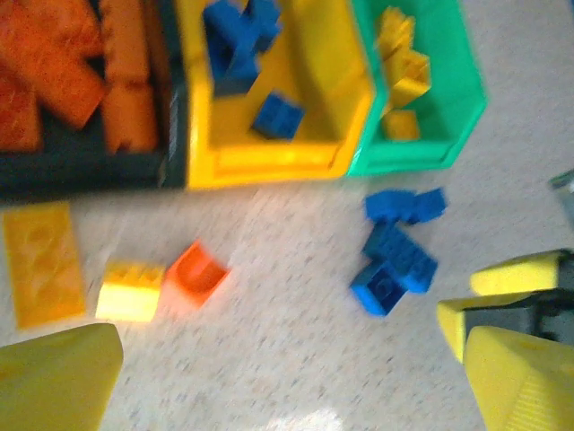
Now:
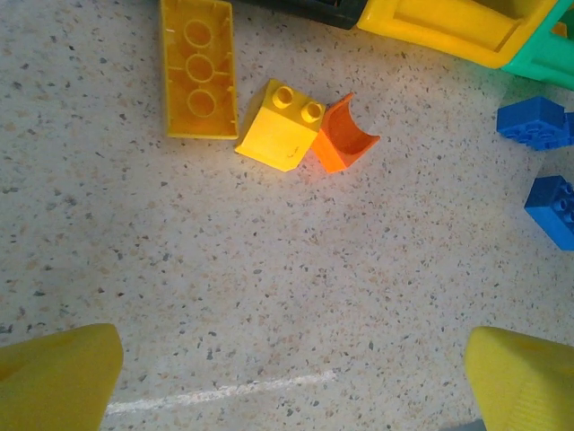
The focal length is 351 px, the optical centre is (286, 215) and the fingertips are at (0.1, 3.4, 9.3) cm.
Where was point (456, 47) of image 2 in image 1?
[292, 174]
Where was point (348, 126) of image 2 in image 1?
[206, 261]
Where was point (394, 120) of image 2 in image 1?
[256, 239]
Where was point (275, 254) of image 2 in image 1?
[151, 393]
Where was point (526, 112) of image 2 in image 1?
[377, 205]
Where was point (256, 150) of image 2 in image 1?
[113, 312]
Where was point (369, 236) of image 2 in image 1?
[246, 351]
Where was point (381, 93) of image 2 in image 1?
[240, 218]
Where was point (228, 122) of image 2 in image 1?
[76, 300]
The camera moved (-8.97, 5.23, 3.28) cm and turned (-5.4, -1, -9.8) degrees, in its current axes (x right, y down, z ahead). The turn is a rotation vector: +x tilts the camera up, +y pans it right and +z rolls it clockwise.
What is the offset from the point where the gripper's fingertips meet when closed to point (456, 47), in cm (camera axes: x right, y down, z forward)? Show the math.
Same point in image 1: (292, 174)
Lens distortion: small
Corrected for the turn = (292, 174) rotated by (5.4, 1, 9.8) degrees = (308, 142)
Parallax in x = 308 − 456 = -148 px
Pixels from centre = 308 − 286 = 22 px
Depth = (focal length × move right − pixels from centre × move ahead) ÷ parallax = (351 × (-8.97) − 22 × 3.28) ÷ (-148) = (-3148.47 − 72.16) ÷ (-148) = -3220.63 ÷ (-148) = 21.8 cm
Right of the camera ≈ 10.7 cm
Down from the camera ≈ -10.6 cm
Offset = (right, down, depth) − fingertips = (10.7, -10.6, 21.8) − (0.1, 3.4, 9.3) = (10.6, -14.0, 12.5) cm
Would the fingertips close on that exact spot? no
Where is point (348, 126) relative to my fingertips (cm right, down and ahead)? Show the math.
Same point in image 1: (206, 261)
Lens distortion: small
Corrected for the turn = (206, 261) rotated by (5.4, 1, 9.8) degrees = (209, 214)
Parallax in x = 209 − 348 = -139 px
Pixels from centre = 209 − 286 = -77 px
Depth = (focal length × move right − pixels from centre × move ahead) ÷ parallax = (351 × (-8.97) − (-77) × 3.28) ÷ (-139) = (-3148.47 − (-252.56)) ÷ (-139) = -2895.91 ÷ (-139) = 20.8 cm
Right of the camera = (x − centre x) × depth ÷ focal length = (348 − 286) × 20.8 ÷ 351 = 3.7 cm
Down from the camera = (y − centre y) × depth ÷ focal length = (126 − 215) × 20.8 ÷ 351 = -5.3 cm
Offset = (right, down, depth) − fingertips = (3.7, -5.3, 20.8) − (0.1, 3.4, 9.3) = (3.6, -8.7, 11.5) cm
Would the fingertips close on that exact spot? no
